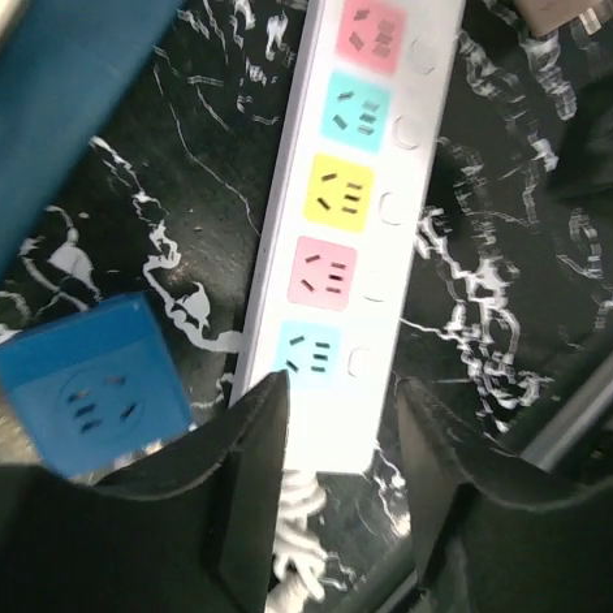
Prompt: Tell me the distance from the viewpoint to the white socket strip seen at (376, 59). Give it in inches. Return JSON.
Response: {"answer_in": 10.2}

Prompt: Are the gripper and the white socket strip seen at (376, 59) aligned to within 2 inches? Return JSON.
Response: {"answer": true}

